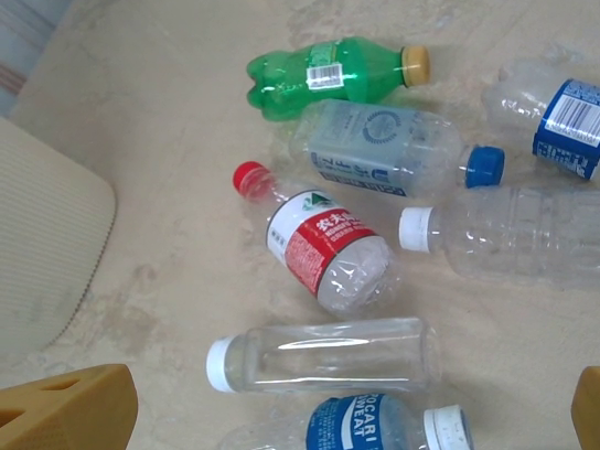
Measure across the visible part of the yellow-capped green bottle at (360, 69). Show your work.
Real span ≈ 15.9 cm
Edge pixels: (249, 91), (428, 57)
Span in pixels = √((428 − 249)² + (91 − 57)²) = 182 px
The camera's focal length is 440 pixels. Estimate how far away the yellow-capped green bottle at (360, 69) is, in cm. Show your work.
Distance from the camera = focal length × real span ÷ span in pixels = 440 × 15.9 ÷ 182 = 38.4 cm
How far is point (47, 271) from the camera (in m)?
0.41
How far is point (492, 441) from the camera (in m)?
0.27
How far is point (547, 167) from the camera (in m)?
0.32
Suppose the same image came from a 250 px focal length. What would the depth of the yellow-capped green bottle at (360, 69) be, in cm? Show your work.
Distance from the camera = focal length × real span ÷ span in pixels = 250 × 15.9 ÷ 182 = 21.8 cm
